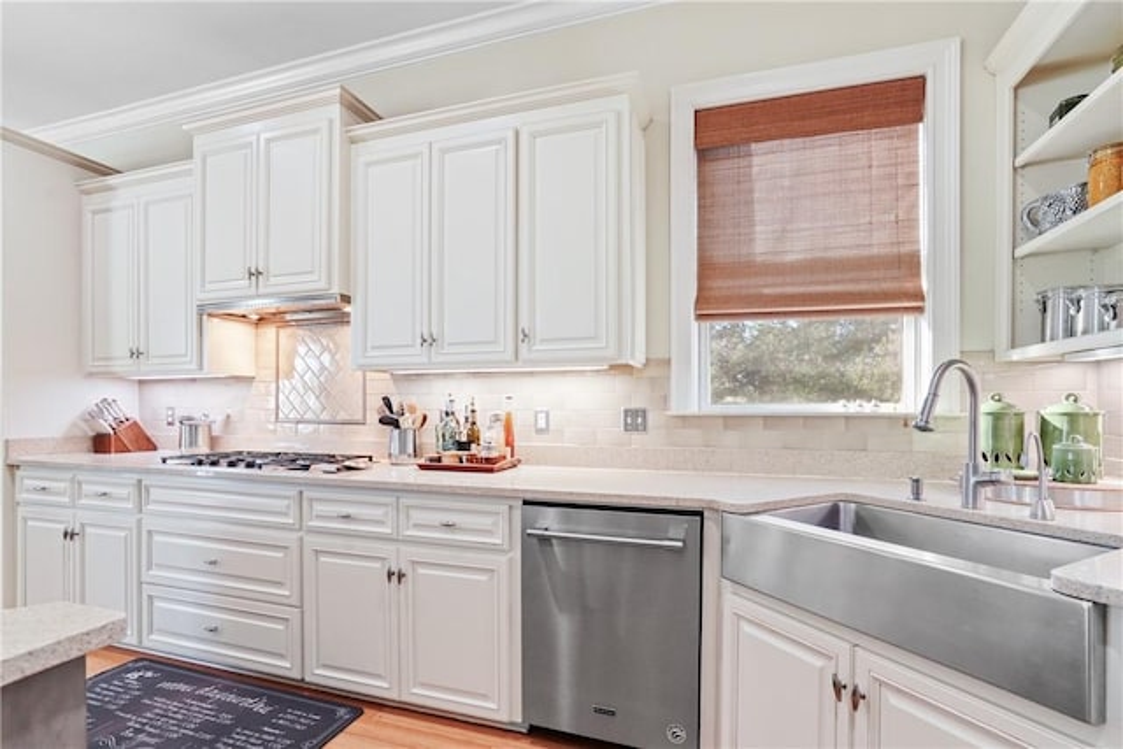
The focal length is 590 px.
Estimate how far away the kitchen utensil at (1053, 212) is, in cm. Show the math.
Opposite edges: (1021, 225), (1087, 190)
Physical size ≈ 24.9 cm
Size in pixels = sqrt((1087 - 1021)^2 + (225 - 190)^2) = 75 px
Distance from the camera = focal length * physical size / size in pixels = 590 * 24.9 / 75 = 195.9 cm
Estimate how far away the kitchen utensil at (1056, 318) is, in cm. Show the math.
Opposite edges: (1058, 287), (1058, 340)
Physical size ≈ 17.1 cm
Size in pixels = 340 - 287 = 53 px
Distance from the camera = focal length * physical size / size in pixels = 590 * 17.1 / 53 = 190.4 cm
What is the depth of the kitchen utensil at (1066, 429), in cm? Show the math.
Opposite edges: (1072, 392), (1072, 482)
Physical size ≈ 29.1 cm
Size in pixels = 482 - 392 = 90 px
Distance from the camera = focal length * physical size / size in pixels = 590 * 29.1 / 90 = 190.8 cm
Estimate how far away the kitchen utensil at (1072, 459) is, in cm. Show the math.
Opposite edges: (1049, 463), (1100, 463)
Physical size ≈ 15.4 cm
Size in pixels = 1100 - 1049 = 51 px
Distance from the camera = focal length * physical size / size in pixels = 590 * 15.4 / 51 = 178.2 cm
